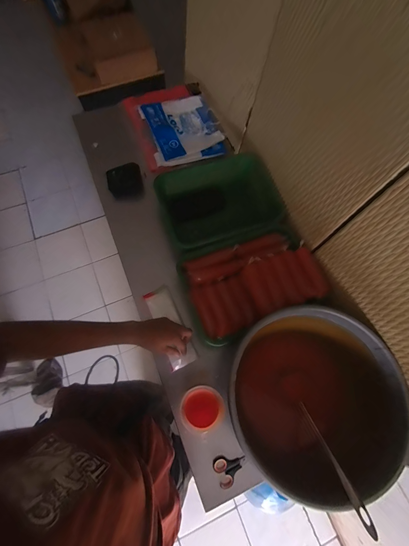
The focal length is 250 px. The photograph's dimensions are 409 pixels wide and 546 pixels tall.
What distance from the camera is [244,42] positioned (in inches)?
42.78

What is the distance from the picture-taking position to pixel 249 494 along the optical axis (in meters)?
1.010

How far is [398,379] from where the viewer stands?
537 mm

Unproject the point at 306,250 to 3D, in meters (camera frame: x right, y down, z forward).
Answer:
(0.283, -0.062, 0.702)

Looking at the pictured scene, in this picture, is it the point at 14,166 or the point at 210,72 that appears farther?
the point at 14,166

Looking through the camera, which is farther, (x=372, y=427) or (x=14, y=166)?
(x=14, y=166)

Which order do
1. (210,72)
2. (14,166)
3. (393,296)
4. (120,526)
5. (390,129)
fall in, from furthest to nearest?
(14,166)
(210,72)
(393,296)
(390,129)
(120,526)

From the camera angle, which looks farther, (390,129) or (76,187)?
(76,187)

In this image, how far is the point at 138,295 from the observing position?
718mm

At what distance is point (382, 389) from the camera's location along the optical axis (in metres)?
0.559

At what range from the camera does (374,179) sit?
1.526 ft

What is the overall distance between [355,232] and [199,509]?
1.495 m

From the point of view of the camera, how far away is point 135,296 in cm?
71.5

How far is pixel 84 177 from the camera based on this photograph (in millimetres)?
1870

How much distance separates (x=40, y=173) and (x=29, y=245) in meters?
0.587

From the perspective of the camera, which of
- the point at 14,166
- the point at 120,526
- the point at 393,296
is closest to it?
the point at 120,526

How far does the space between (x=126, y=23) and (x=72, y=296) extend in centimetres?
147.3

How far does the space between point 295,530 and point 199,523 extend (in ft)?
1.547

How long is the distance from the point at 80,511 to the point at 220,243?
59.7cm

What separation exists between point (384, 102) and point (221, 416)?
657 millimetres

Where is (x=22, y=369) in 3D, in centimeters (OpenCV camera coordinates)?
(-92.2, 49.1, 128.8)

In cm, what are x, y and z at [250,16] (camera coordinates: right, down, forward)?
(18.4, -102.9, 102.1)

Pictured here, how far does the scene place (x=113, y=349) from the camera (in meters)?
1.382
